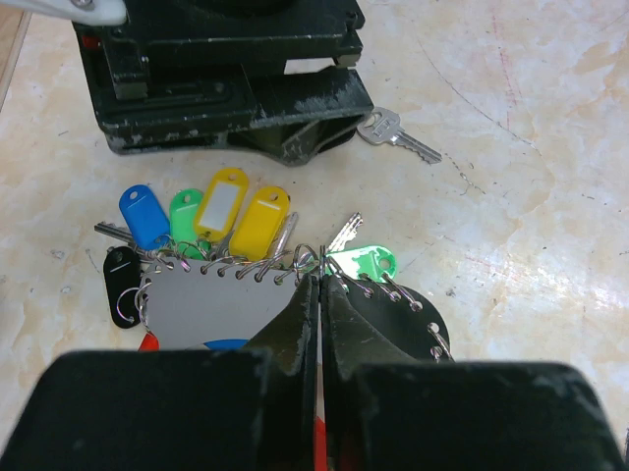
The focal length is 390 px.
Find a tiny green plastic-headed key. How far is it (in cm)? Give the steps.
Location: (374, 260)
Opposite edges: (338, 263), (396, 263)
Apparent size = 396 - 338 = 58 px
Physical size ≈ 3.0 cm
Depth = focal length * physical size / apparent size = 390 * 3.0 / 58 = 20.2 cm
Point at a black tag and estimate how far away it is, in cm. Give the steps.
Location: (121, 267)
Opposite edges: (121, 246), (121, 328)
Apparent size = 328 - 246 = 82 px
Physical size ≈ 4.8 cm
Depth = focal length * physical size / apparent size = 390 * 4.8 / 82 = 22.8 cm
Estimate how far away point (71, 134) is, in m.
0.26
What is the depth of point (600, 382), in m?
0.17
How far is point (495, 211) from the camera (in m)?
0.20
